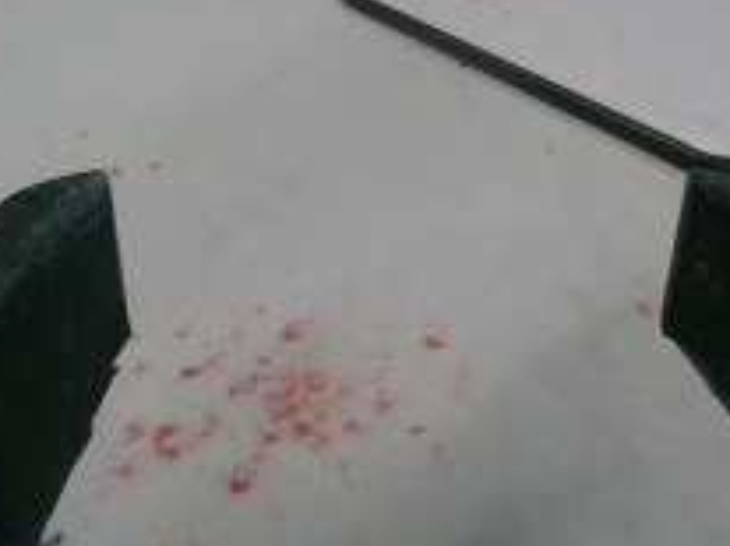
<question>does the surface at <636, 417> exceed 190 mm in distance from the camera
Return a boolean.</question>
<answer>false</answer>
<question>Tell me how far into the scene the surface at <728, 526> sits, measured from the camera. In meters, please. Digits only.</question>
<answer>0.135</answer>
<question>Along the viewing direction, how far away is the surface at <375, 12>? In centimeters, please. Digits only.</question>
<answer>24.4</answer>
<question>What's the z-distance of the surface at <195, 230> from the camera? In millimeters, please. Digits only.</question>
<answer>200</answer>
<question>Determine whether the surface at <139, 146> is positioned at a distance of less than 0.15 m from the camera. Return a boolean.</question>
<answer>false</answer>
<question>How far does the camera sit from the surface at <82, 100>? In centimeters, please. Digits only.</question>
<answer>24.4</answer>
